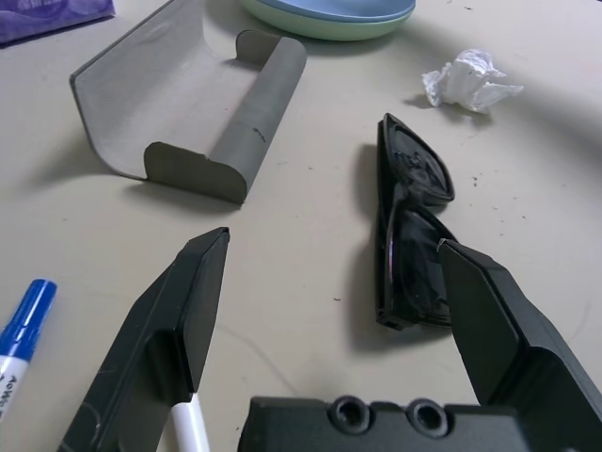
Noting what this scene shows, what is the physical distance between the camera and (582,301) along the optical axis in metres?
0.20

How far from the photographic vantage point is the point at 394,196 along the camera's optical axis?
204 mm

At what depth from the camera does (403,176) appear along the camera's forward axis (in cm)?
20.8

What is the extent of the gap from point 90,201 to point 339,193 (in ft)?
0.45

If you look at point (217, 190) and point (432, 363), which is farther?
point (217, 190)

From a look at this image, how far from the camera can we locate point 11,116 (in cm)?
22.7

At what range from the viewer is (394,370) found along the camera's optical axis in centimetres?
16.2

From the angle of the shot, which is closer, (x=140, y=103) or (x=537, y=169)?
(x=140, y=103)

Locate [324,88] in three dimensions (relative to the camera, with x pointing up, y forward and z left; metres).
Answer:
(0.112, 0.298, -0.019)

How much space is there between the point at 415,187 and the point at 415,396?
10.9 centimetres

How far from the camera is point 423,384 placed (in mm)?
160

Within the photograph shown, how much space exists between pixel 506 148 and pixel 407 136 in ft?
0.31

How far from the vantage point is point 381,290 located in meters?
0.17

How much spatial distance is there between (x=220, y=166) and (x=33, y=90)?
16.1cm

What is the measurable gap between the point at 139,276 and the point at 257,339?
63 millimetres

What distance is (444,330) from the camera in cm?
17.7

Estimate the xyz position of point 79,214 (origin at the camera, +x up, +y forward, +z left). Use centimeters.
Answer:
(0.7, 19.0, 11.4)

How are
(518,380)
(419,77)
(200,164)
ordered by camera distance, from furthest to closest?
(419,77) > (200,164) > (518,380)

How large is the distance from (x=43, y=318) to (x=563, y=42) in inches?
22.62

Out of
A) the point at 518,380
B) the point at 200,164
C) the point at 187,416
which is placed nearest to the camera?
the point at 518,380

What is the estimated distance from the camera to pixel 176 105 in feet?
0.83

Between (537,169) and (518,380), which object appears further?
(537,169)

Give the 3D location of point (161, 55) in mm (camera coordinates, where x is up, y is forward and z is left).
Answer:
(113, 240, 91)
